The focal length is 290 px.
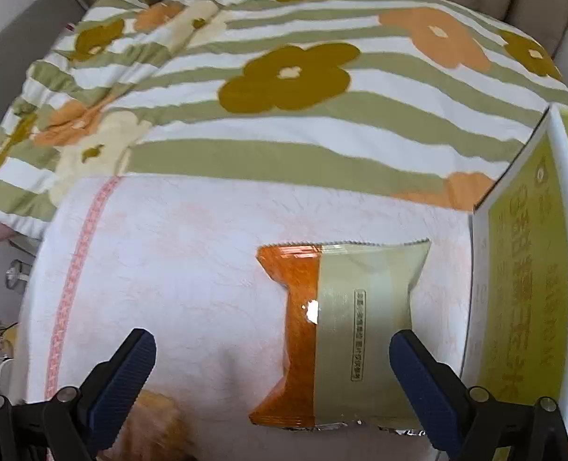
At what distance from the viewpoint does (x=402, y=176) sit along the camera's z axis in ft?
1.221

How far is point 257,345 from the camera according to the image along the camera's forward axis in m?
0.178

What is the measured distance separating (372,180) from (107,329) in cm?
35.1

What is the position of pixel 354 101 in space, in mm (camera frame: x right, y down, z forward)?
(116, -212, 429)

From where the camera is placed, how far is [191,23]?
0.677m

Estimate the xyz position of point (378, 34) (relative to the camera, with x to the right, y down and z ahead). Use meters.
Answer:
(0.213, -0.440, 0.509)

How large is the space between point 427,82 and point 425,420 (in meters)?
0.549

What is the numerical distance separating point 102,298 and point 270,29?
2.448 feet

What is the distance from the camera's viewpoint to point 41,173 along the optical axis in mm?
494

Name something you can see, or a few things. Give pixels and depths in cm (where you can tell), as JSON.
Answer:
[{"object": "green-printed box", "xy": [527, 306]}, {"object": "orange-and-cream snack bag", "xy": [340, 334], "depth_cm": 12.6}, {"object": "striped flower-patterned quilt", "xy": [293, 71], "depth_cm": 51.4}]

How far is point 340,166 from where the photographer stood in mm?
385

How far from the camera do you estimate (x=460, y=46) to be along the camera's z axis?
492 mm

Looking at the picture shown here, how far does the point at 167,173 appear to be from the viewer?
1.427 feet

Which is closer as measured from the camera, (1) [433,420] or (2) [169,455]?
(1) [433,420]

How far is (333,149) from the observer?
0.398 meters

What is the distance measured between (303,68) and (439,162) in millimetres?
321

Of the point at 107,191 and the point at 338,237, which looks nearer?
the point at 338,237

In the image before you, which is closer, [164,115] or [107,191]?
[107,191]
